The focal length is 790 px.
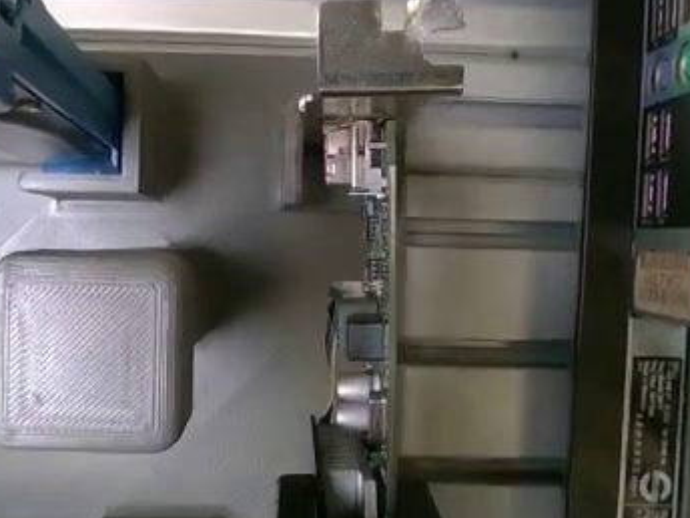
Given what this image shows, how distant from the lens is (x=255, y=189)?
0.249m

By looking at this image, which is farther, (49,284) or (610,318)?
(610,318)

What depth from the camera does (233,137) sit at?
0.814ft

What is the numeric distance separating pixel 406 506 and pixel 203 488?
0.131 meters

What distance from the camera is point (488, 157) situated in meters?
0.262

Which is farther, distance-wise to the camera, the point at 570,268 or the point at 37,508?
the point at 570,268

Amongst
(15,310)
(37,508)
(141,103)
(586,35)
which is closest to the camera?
(15,310)

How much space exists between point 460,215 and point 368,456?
0.131 meters

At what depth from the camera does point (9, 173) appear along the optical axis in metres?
0.242

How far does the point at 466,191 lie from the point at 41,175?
0.133 meters

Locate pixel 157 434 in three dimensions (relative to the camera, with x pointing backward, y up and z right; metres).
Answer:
(-0.111, -0.025, -0.027)

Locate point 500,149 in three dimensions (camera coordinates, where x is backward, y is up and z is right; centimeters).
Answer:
(-26.2, 3.6, 5.1)

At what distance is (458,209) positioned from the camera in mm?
262

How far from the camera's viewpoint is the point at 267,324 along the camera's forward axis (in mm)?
249

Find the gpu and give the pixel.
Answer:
[372, 272]

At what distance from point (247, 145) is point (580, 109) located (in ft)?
0.359

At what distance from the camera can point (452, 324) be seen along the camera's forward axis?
0.860 ft

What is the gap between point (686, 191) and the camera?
8.65 inches
